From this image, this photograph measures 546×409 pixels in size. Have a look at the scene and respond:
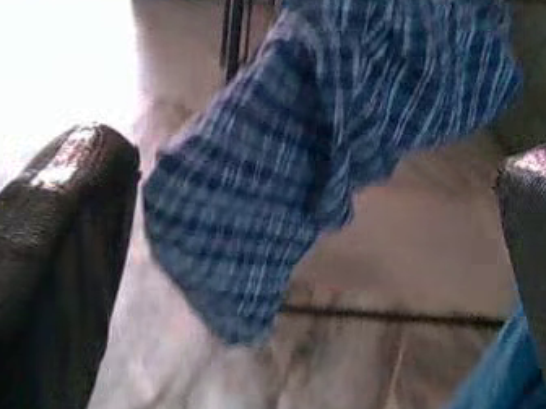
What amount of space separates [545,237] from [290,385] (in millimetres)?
948

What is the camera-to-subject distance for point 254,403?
0.971 metres

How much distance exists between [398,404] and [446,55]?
29.37 inches

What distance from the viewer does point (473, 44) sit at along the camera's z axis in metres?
0.366

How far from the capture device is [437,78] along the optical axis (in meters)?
0.360

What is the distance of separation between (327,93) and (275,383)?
730 millimetres

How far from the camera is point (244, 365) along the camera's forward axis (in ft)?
3.331

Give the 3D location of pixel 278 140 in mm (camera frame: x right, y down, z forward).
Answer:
(3, -34, 352)

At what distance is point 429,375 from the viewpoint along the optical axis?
1042 millimetres

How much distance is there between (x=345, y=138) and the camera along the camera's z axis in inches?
14.24

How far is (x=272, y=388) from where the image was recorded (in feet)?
3.252

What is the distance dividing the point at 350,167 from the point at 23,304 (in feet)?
1.051

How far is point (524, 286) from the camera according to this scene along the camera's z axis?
99mm

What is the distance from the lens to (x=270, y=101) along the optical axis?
1.126ft

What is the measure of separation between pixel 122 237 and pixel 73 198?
0.019 metres

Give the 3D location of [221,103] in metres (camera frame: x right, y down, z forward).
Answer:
(-0.027, -0.053, 0.342)

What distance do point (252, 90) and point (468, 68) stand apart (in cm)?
12.7

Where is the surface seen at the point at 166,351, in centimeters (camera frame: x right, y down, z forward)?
(-16.1, 22.0, 101.1)
